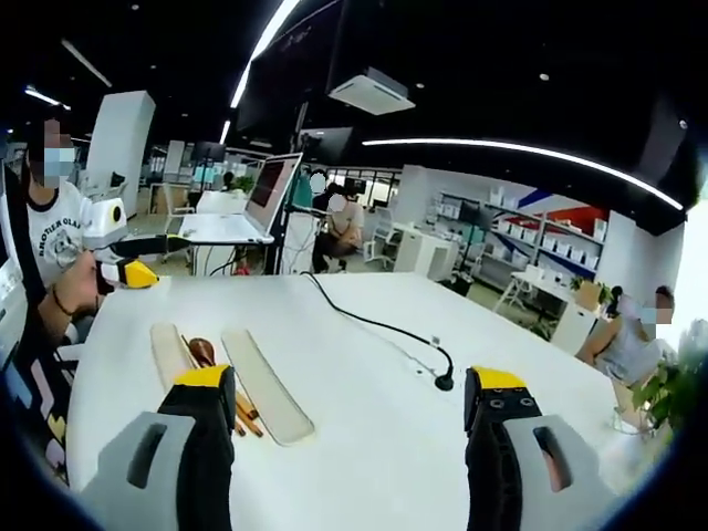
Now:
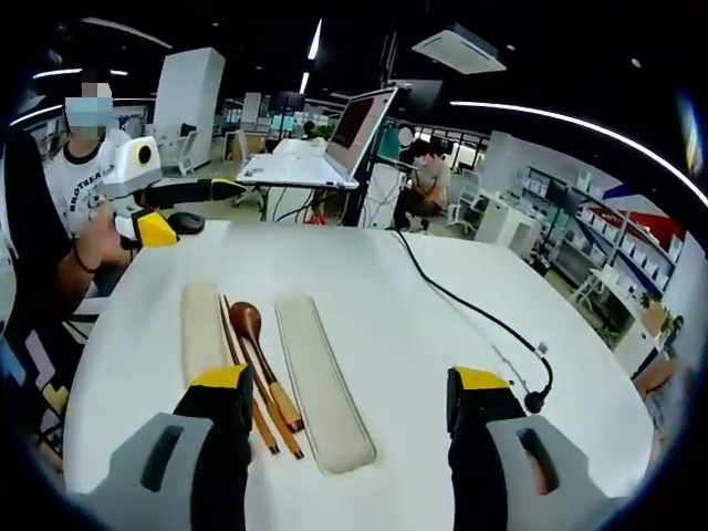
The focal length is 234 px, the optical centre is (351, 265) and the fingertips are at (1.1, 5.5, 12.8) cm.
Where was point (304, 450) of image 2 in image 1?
[262, 430]
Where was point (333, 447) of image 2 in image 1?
[283, 426]
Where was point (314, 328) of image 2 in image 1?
[253, 351]
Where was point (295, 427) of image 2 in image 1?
[252, 416]
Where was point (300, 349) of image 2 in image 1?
[245, 366]
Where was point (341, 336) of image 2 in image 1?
[274, 355]
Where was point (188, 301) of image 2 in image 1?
[155, 339]
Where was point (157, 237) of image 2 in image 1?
[142, 280]
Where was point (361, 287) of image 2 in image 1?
[284, 320]
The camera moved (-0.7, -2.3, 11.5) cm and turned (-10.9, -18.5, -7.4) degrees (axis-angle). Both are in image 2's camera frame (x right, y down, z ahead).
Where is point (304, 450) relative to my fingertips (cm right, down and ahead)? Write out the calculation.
Same point in image 1: (262, 430)
Lens distortion: too large to triangulate
Estimated depth ≈ 15.4 cm
Right of the camera ≈ -4.1 cm
Down from the camera ≈ 16.3 cm
From the fingertips = (right, down, depth) - fingertips = (-4.1, 16.3, 15.4) - (1.1, 5.5, 12.8) = (-5.2, 10.8, 2.6) cm
If I closed now, would that point be between the fingertips? no
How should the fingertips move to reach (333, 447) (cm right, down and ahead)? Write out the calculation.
Same point in image 1: (283, 426)
Lens distortion: too large to triangulate
Estimated depth ≈ 16.3 cm
Right of the camera ≈ -1.6 cm
Down from the camera ≈ 16.4 cm
From the fingertips = (right, down, depth) - fingertips = (-1.6, 16.4, 16.3) - (1.1, 5.5, 12.8) = (-2.7, 10.9, 3.5) cm
If I closed now, would that point be between the fingertips? no
